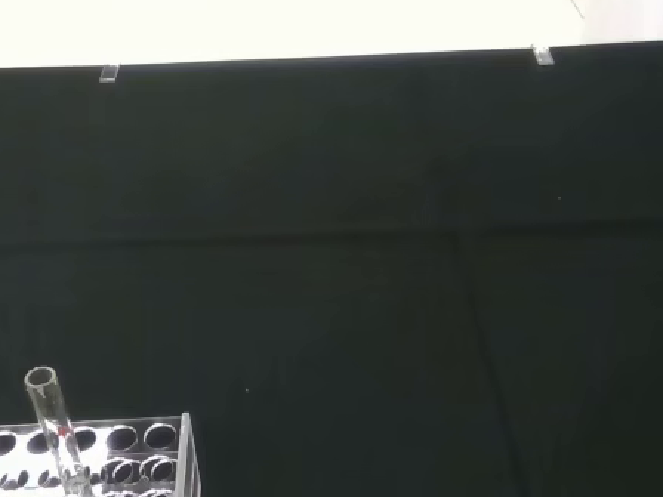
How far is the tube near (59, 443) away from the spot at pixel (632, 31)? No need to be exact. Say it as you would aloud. one hundred seven centimetres
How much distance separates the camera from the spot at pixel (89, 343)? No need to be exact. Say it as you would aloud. seventy centimetres
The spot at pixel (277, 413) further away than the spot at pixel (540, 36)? no
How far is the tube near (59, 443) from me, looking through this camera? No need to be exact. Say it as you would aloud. fifty centimetres
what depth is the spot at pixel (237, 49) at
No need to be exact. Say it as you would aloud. one hundred twenty-four centimetres
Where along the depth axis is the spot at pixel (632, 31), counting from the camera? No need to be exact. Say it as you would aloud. one hundred thirty centimetres
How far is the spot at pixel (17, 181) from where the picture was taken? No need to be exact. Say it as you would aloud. eighty-seven centimetres
